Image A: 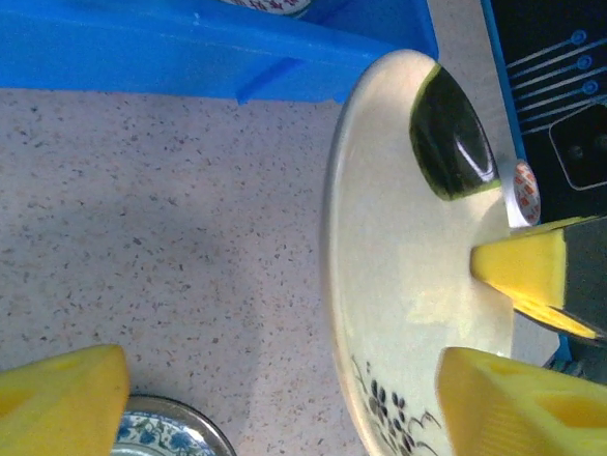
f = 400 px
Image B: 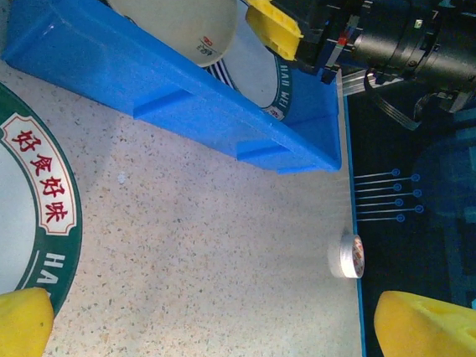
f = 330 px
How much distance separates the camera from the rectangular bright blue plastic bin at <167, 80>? About 20.4 cm
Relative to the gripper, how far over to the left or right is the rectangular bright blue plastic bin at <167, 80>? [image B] 2.9 cm left
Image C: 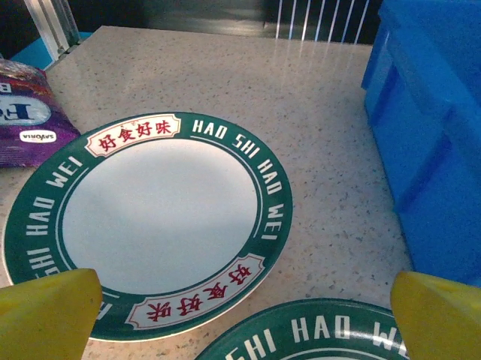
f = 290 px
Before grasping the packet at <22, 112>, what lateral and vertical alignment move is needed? 17.5 cm left, 1.7 cm up
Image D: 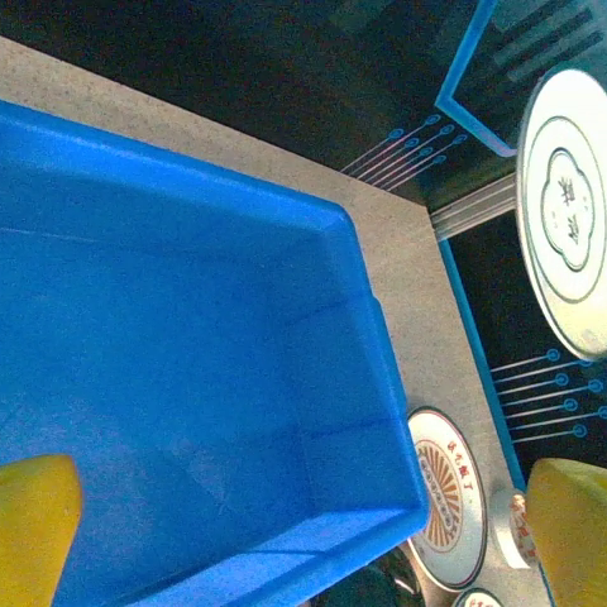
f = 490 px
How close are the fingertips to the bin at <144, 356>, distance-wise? About 25.0 cm
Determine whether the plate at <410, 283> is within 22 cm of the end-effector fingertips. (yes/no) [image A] Yes
